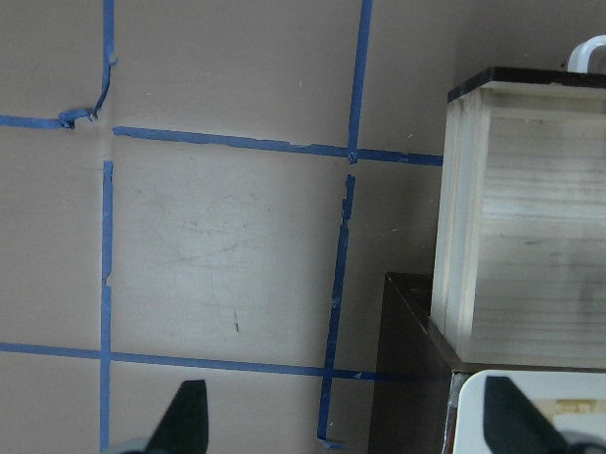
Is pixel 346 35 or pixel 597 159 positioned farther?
pixel 346 35

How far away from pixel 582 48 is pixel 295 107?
0.826 ft

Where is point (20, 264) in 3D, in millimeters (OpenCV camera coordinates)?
(-292, 39, 470)

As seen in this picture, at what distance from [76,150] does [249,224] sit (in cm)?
18.4

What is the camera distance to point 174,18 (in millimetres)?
425

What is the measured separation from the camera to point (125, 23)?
42.5cm

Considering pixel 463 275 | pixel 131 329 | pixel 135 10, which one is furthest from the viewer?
pixel 131 329

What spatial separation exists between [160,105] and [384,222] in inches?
9.85

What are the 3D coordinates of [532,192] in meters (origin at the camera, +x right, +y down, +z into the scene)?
(0.173, -0.026, 0.340)

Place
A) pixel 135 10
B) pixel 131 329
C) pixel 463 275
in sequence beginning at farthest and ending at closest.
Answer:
pixel 131 329 > pixel 135 10 > pixel 463 275

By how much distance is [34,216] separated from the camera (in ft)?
1.511

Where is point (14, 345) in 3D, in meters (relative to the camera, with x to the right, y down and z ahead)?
(-0.310, 0.128, 0.488)

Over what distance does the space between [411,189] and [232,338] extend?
0.245m

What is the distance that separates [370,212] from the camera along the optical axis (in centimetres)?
46.1

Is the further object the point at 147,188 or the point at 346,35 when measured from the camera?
the point at 147,188

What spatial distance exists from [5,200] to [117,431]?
0.908 ft

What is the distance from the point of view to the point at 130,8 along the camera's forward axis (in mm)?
423

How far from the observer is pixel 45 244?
46.6 centimetres

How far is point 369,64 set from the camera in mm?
433

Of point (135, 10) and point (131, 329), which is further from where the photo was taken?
point (131, 329)

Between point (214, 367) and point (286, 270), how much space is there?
0.134 meters

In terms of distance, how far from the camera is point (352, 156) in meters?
0.450

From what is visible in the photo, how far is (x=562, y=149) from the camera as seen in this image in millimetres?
337
